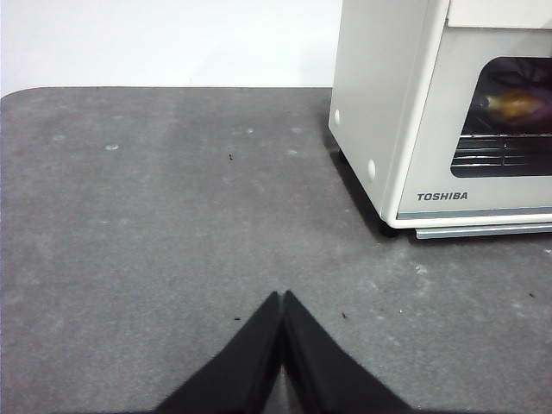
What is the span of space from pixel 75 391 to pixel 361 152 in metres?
0.284

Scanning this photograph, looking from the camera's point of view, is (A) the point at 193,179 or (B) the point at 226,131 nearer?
(A) the point at 193,179

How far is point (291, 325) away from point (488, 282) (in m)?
0.266

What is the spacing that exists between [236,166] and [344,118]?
5.30 inches

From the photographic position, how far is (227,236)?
34.3 cm

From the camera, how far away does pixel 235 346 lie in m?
0.088

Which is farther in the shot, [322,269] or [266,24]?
[266,24]

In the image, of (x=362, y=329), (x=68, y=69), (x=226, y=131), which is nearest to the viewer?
(x=362, y=329)

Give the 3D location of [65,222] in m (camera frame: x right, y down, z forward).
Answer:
(-0.194, 0.013, 0.352)

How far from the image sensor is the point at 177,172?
0.438 metres

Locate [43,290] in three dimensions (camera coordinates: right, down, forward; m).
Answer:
(-0.172, 0.059, 0.283)

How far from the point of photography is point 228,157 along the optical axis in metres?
0.478

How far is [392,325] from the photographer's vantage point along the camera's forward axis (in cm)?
26.8

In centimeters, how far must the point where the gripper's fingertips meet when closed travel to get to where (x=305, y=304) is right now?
16.3

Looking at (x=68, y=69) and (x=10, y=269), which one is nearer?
(x=10, y=269)

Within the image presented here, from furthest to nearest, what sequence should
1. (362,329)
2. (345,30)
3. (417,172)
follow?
(345,30) → (417,172) → (362,329)

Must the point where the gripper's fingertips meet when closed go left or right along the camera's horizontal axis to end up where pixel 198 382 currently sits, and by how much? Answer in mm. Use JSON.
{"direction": "left", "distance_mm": 17}

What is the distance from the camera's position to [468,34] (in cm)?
23.6

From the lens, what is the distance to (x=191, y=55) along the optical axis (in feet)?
2.211

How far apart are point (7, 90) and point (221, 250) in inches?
22.72

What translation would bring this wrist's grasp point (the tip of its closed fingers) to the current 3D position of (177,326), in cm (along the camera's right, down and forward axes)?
(-7.1, 4.9, 13.7)

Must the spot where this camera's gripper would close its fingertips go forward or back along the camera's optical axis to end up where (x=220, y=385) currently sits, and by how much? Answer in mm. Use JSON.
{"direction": "back", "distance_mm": 49}

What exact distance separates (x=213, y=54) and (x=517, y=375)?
630 millimetres

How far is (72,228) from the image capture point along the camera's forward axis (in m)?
0.345

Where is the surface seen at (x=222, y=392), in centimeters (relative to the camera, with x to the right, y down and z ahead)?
(-1.1, 3.4, 7.2)

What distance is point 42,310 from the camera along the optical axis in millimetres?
267

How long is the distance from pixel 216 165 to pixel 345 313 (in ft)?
0.829
